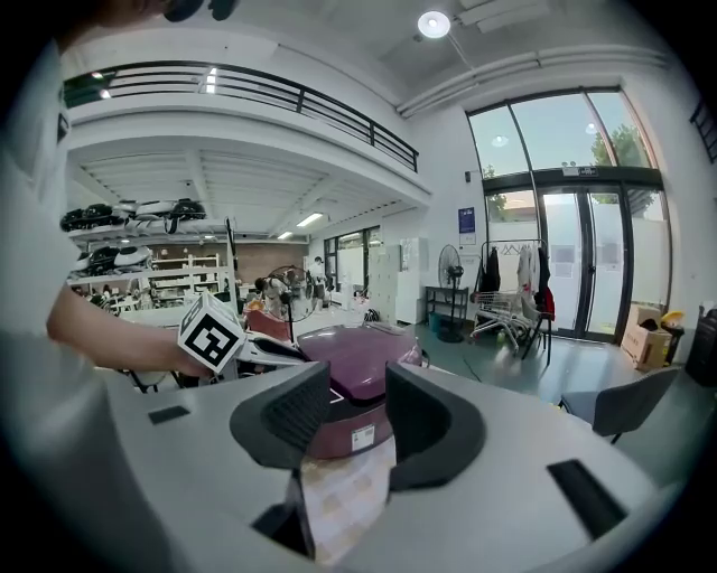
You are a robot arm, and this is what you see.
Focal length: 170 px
Range to the point at (303, 218) in centimeters? Roughly is fine. Spell it out. Answer: three hundred eighty centimetres
Which is further off, the point at (249, 280) or the point at (429, 168)? Answer: the point at (249, 280)
Is the distance from the camera to the point at (449, 138) greater than the distance to the point at (252, 349)? Reply YES or NO. Answer: YES
So how far away from us is the point at (493, 186) in this picture in centimeters? Roughly is fine. Spell it out. Answer: two hundred thirty-one centimetres
distance camera the point at (407, 322)
Report lengths in centimeters. Roughly is fine. Spell it out. Answer: three hundred twenty-five centimetres
